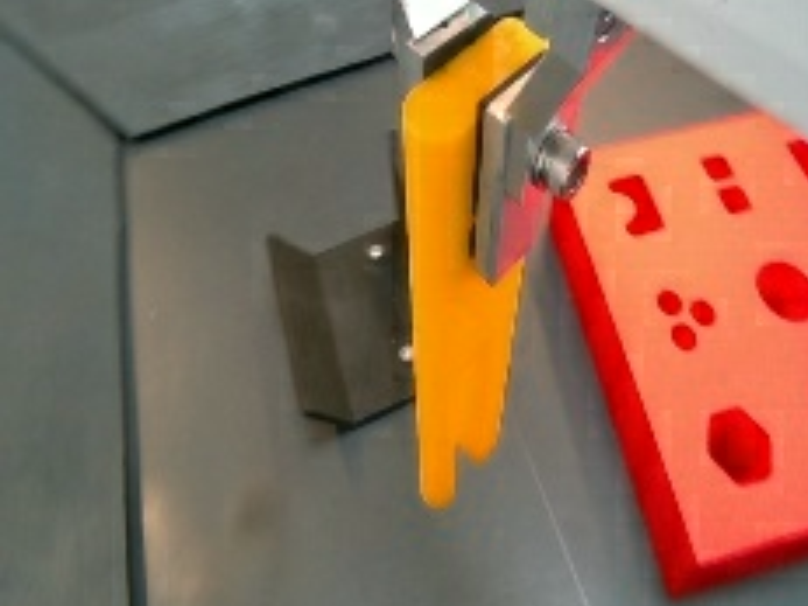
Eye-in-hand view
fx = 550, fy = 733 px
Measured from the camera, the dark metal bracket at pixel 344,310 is 40 centimeters away.
